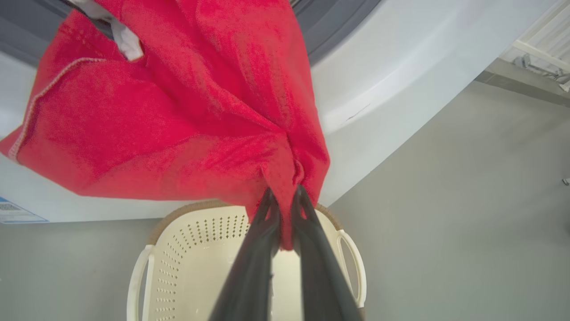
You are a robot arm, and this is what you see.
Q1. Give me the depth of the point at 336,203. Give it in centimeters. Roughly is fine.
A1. I'd say 53 centimeters.

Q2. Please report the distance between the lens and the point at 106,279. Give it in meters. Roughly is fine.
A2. That's 0.35 meters.

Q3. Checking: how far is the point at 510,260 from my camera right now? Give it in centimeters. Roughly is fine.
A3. The camera is 57 centimeters from the point at 510,260.

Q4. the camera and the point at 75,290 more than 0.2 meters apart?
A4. yes

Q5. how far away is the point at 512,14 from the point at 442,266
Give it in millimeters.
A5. About 563 millimeters.

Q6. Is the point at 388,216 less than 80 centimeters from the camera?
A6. yes

